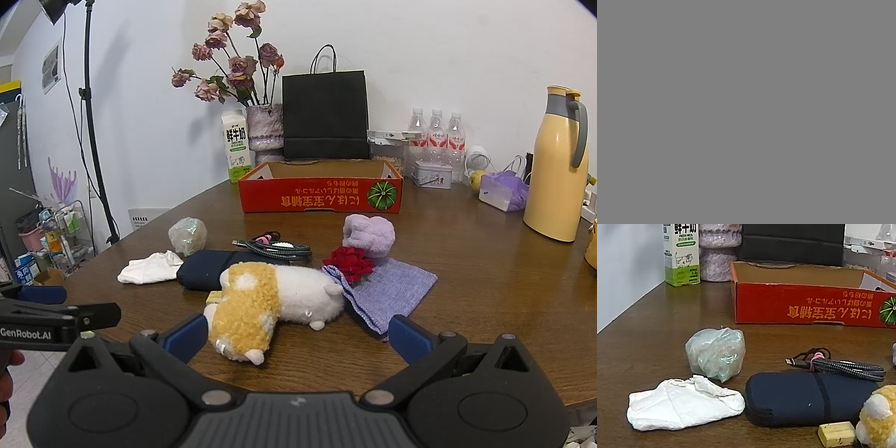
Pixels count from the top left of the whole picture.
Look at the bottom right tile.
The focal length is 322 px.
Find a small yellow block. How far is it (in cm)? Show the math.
Pixel: (837, 434)
Edge pixels: (818, 437), (855, 432)
Apparent span = √((855 − 818)² + (437 − 432)²) = 37 px
Real span ≈ 3.4 cm
Depth = focal length × real span ÷ apparent span = 322 × 3.4 ÷ 37 = 29.6 cm
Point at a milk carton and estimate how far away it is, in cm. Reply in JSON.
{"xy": [680, 242], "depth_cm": 71.6}
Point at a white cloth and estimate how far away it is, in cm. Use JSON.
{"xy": [680, 405], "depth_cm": 30.4}
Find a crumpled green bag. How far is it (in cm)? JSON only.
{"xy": [716, 353], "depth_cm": 33.5}
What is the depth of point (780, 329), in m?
0.526
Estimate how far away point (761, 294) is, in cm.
50.7
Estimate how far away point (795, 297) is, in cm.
51.8
